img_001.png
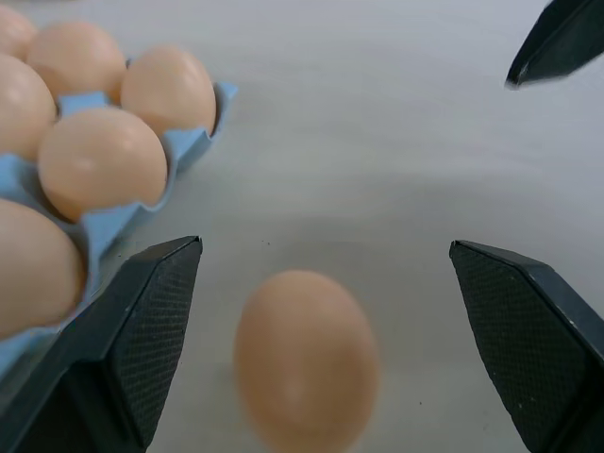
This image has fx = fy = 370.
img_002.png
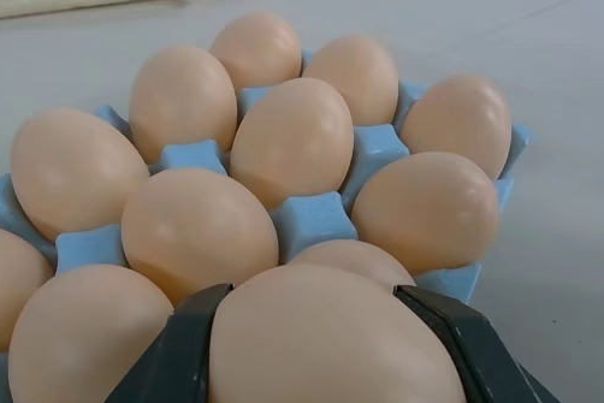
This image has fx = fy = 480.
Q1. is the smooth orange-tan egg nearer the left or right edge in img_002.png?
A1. right

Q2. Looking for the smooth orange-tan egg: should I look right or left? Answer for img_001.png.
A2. left

